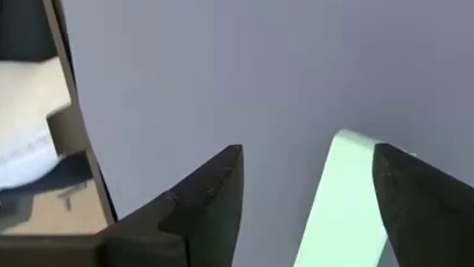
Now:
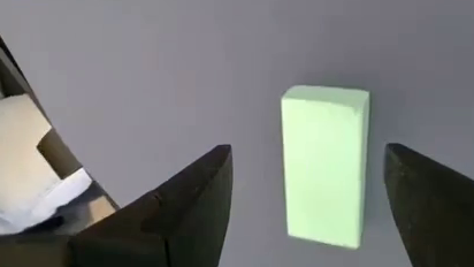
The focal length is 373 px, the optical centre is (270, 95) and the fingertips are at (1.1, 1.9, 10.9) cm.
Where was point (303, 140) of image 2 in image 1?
[337, 182]
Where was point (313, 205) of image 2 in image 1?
[329, 240]
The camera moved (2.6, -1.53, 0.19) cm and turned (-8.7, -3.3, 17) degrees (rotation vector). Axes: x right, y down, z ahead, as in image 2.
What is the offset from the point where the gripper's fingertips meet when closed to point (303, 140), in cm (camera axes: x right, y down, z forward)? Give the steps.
In image 1: (337, 182)
Lens distortion: small
Without the rotation = (337, 182) rotated by (8.7, 3.3, -17) degrees = (372, 99)
Shift in x = 372 - 303 = 69 px
Pixels from centre = 372 - 270 = 102 px
Depth = (focal length * move right - pixels from centre * move ahead) / shift = (373 * 2.6 - 102 * 0.19) / 69 = (969.8 - 19.38) / 69 = 950.42 / 69 = 13.8 cm
Right of the camera = (x - centre x) * depth / focal length = (303 - 270) * 13.8 / 373 = 1.2 cm
Down from the camera = (y - centre y) * depth / focal length = (140 - 95) * 13.8 / 373 = 1.7 cm
From the fingertips = (right, down, depth) - fingertips = (1.2, 1.7, 13.8) - (1.1, 1.9, 10.9) = (0.1, -0.2, 2.9) cm
Would the fingertips close on that exact spot? no
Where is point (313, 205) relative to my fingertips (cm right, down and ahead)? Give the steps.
In image 1: (329, 240)
Lens distortion: small
Without the rotation = (329, 240) rotated by (8.7, 3.3, -17) degrees = (379, 155)
Shift in x = 379 - 313 = 66 px
Pixels from centre = 379 - 270 = 109 px
Depth = (focal length * move right - pixels from centre * move ahead) / shift = (373 * 2.6 - 109 * 0.19) / 66 = (969.8 - 20.71) / 66 = 949.09 / 66 = 14.4 cm
Right of the camera = (x - centre x) * depth / focal length = (313 - 270) * 14.4 / 373 = 1.7 cm
Down from the camera = (y - centre y) * depth / focal length = (205 - 95) * 14.4 / 373 = 4.2 cm
From the fingertips = (right, down, depth) - fingertips = (1.7, 4.2, 14.4) - (1.1, 1.9, 10.9) = (0.6, 2.3, 3.5) cm
Would the fingertips close on that exact spot? no
